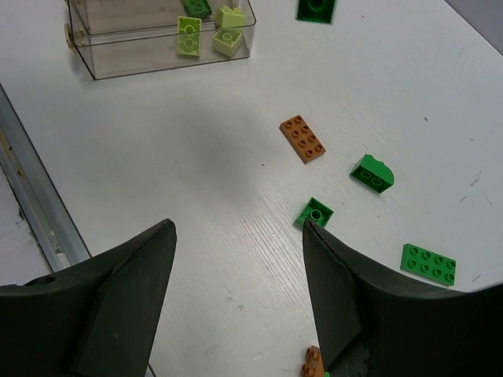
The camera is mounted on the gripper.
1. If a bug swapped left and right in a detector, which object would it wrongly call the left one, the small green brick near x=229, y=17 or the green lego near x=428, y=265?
The green lego.
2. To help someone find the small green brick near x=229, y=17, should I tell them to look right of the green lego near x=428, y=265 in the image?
No.
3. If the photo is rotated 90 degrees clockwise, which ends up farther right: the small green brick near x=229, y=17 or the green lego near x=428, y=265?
The small green brick.
